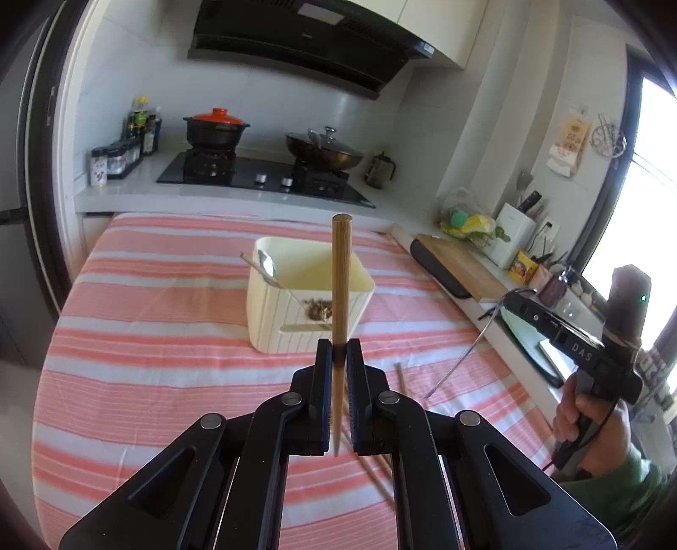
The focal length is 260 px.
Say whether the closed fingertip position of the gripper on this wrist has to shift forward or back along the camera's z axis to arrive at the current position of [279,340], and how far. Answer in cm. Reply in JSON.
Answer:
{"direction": "forward", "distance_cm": 22.5}

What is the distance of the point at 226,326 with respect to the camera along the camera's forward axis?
37.6 centimetres

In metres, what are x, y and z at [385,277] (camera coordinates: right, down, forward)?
(0.124, -0.007, 0.658)

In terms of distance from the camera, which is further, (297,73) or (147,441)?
(297,73)

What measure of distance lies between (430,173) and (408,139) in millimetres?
259

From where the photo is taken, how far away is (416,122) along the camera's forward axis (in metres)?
1.070

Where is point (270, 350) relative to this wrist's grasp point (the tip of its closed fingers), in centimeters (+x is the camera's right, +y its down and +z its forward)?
(-9.6, 6.8, 23.3)

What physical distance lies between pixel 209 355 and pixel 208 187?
0.528 m

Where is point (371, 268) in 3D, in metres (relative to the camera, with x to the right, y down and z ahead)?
(0.092, -0.031, 0.674)

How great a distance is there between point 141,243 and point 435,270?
76.1 centimetres

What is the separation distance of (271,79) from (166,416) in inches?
49.02

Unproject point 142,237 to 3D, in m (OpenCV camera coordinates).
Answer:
(-0.437, -0.097, 0.466)

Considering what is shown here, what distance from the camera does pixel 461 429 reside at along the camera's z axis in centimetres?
6.0

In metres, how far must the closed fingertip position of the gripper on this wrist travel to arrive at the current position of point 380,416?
0.060

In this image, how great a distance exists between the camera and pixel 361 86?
0.958 metres

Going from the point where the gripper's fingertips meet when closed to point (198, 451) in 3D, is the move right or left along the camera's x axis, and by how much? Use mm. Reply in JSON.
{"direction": "left", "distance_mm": 37}

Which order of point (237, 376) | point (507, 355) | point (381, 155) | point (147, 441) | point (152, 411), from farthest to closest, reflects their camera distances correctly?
point (381, 155) → point (507, 355) → point (237, 376) → point (152, 411) → point (147, 441)

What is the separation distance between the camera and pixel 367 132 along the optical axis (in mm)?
1211

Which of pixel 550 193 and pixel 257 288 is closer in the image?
pixel 257 288

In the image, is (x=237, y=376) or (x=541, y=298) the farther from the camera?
(x=541, y=298)

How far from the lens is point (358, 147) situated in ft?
4.112

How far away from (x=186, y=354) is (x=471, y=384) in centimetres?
50.2

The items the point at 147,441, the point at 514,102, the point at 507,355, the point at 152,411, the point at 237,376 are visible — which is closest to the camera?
the point at 147,441

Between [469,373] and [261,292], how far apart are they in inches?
16.91

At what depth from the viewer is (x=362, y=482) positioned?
246mm

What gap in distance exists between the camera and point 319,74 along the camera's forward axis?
0.872m

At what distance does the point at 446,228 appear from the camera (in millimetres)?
1000
